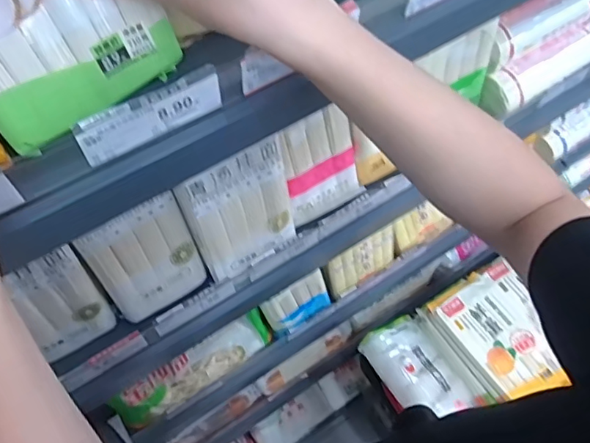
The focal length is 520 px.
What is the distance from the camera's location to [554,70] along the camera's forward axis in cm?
81.2

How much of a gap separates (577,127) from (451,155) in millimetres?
896

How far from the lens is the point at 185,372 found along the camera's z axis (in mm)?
816

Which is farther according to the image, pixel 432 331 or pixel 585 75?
pixel 432 331

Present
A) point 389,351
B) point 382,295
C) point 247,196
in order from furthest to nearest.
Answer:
point 382,295 > point 389,351 > point 247,196

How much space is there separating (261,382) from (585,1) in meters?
0.892

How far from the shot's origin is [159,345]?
76.2cm

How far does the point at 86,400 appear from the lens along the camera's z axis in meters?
0.727

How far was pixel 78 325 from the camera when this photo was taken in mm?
571

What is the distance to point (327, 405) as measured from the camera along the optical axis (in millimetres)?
1431

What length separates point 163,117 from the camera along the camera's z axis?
14.08 inches

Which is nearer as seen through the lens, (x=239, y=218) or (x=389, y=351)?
(x=239, y=218)

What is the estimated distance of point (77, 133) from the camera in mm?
327

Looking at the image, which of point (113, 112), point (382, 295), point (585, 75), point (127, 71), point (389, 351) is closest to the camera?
point (113, 112)

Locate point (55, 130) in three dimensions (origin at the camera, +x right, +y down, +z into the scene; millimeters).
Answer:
(-166, -63, 363)

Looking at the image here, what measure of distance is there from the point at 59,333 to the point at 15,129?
29.2 cm

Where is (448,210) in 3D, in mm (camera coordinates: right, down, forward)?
(119, -9, 404)

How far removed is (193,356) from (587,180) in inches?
49.34

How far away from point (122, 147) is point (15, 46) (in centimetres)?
8.7

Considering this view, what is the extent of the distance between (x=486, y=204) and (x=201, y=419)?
0.870m

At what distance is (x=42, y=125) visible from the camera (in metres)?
0.356

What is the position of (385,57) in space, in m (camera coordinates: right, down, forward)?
(0.059, -0.106, 0.341)

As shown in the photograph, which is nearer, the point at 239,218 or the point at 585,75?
the point at 239,218
